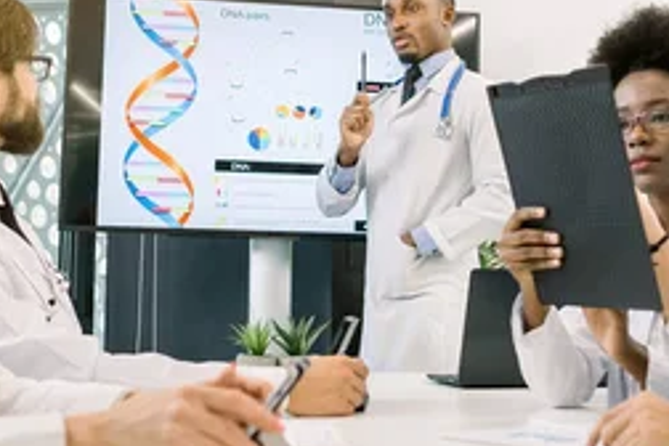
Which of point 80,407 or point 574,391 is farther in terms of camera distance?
point 574,391

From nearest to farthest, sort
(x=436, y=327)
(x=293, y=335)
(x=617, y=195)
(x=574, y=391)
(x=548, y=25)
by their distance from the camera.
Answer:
(x=617, y=195), (x=574, y=391), (x=293, y=335), (x=436, y=327), (x=548, y=25)

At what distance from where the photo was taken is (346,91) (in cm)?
385

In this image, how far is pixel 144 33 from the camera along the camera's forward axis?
3783 mm

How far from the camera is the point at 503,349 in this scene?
6.65ft

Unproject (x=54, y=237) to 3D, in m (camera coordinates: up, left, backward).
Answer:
(-0.05, 0.98, -4.25)

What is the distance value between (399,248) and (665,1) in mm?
1238

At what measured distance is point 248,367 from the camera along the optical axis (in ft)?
6.32

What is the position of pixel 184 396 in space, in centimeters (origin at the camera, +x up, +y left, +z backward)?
(-15, 13, -102)

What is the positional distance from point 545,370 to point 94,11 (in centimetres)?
244

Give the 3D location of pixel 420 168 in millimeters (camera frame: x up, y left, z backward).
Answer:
(160, -255, -3496)

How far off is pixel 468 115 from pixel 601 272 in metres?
1.98

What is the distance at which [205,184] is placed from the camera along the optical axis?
381 centimetres

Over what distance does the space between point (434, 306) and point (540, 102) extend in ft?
6.15

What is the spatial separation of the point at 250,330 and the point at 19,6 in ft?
2.26

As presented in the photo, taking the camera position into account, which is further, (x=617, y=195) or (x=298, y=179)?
(x=298, y=179)

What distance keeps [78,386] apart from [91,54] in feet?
8.05

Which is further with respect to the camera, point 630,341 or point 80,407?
point 630,341

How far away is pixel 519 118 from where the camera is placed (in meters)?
1.57

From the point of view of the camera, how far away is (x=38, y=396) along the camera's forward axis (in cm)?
141

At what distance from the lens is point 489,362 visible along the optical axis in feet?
6.65

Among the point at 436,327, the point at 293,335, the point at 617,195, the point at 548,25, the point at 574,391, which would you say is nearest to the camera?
the point at 617,195

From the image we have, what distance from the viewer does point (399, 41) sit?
3.54 meters
